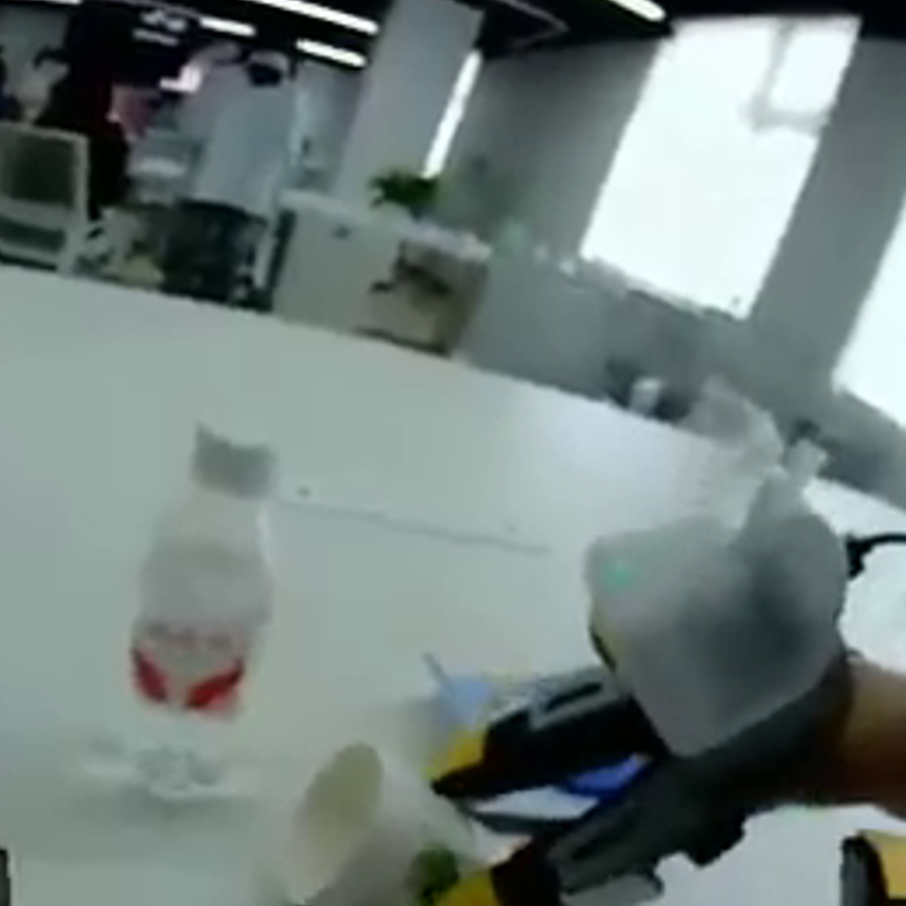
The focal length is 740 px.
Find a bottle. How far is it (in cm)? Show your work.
Pixel: (208, 568)
Edges: (141, 601), (260, 631)
Size in the image = √((260 − 141)² + (631 − 601)²) = 123 px
Physical size ≈ 4.7 cm
Distance = focal length × physical size ÷ size in the image = 740 × 4.7 ÷ 123 = 28.3 cm
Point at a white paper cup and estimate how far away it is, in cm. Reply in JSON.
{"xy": [372, 848], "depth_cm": 24.8}
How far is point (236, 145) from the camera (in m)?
2.441
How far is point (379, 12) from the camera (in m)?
4.819
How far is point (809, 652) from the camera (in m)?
0.190
